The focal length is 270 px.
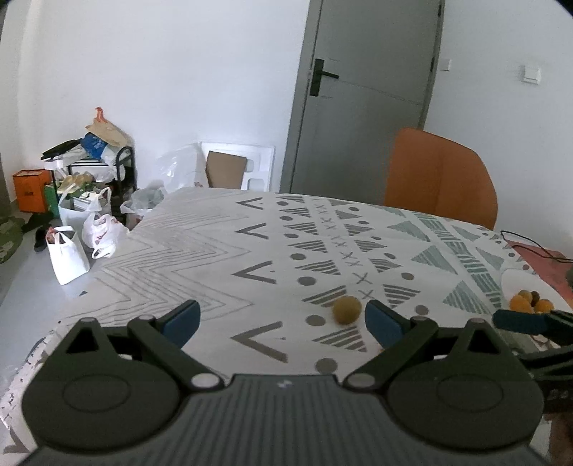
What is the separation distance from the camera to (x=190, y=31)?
113.2 centimetres

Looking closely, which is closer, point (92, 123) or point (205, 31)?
point (205, 31)

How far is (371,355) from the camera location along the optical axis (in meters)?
0.205

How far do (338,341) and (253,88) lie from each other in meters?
1.517

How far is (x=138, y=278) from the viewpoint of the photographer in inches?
9.38

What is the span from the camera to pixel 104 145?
4.123 ft

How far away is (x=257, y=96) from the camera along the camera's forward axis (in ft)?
4.570

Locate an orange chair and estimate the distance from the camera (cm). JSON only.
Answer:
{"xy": [441, 176], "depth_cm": 72.7}

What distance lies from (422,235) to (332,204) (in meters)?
0.165

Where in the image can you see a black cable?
(552,257)

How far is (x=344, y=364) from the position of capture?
195mm

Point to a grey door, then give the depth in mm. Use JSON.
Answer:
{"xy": [365, 97], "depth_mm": 1407}

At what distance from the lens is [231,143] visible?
1.533 metres

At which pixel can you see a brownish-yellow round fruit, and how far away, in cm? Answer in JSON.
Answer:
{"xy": [346, 310], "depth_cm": 22.9}

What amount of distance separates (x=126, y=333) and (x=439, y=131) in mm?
1759

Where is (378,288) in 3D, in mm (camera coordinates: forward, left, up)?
(276, -103, -53)

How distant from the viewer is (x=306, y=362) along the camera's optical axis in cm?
19.4

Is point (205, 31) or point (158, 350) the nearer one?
point (158, 350)

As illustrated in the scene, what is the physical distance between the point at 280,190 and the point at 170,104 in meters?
0.896

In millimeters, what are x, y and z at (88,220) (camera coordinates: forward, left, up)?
(1148, 1051, 104)

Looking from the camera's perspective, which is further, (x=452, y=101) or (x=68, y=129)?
(x=68, y=129)
